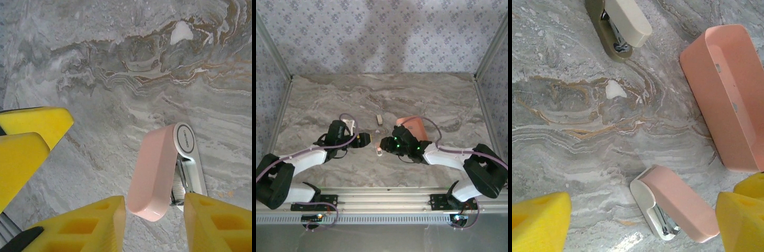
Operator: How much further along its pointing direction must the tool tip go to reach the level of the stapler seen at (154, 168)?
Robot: 3.2cm.
